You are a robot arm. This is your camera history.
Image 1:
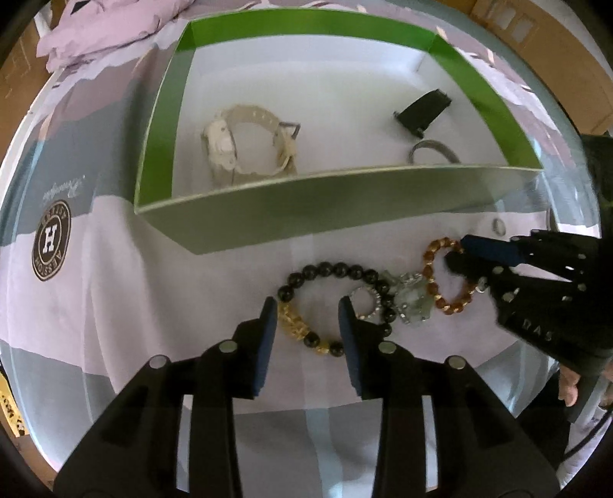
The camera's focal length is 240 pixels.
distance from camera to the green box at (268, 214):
4.2 inches
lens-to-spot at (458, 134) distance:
7.8 inches
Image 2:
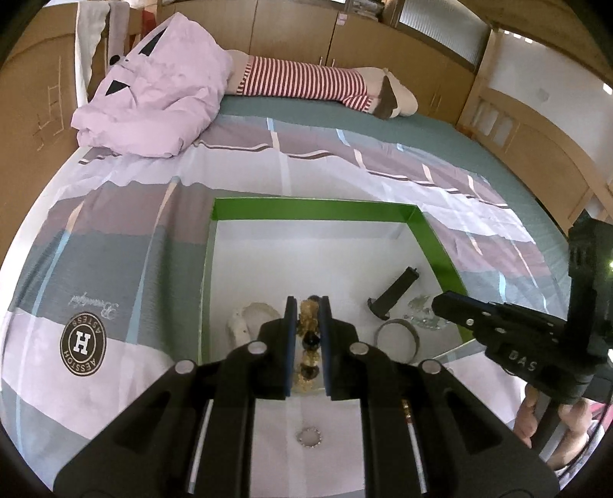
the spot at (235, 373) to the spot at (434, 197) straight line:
21.5 inches
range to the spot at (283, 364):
2.9 inches
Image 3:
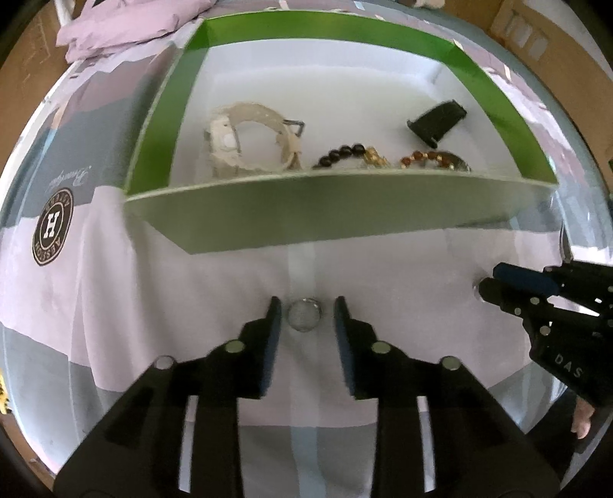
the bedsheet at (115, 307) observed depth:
4.0 inches
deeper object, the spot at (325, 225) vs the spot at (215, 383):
the spot at (325, 225)
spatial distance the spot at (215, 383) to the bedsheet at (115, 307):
3.8 inches
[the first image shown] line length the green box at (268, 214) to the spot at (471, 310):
6.6 inches
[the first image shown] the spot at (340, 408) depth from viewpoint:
4.8 inches
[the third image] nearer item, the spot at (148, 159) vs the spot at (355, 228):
the spot at (148, 159)
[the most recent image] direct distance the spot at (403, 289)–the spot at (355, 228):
2.0 inches
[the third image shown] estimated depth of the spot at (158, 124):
3.5 inches
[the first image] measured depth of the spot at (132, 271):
4.6 inches
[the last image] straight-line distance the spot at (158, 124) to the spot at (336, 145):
4.9 inches
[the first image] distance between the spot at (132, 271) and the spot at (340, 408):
6.2 inches
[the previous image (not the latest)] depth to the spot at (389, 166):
20.7 inches
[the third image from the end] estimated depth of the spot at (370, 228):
6.2 inches
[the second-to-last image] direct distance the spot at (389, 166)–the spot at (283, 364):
21.6 inches
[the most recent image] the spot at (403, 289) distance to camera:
5.4 inches
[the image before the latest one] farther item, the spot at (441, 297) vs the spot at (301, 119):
the spot at (301, 119)
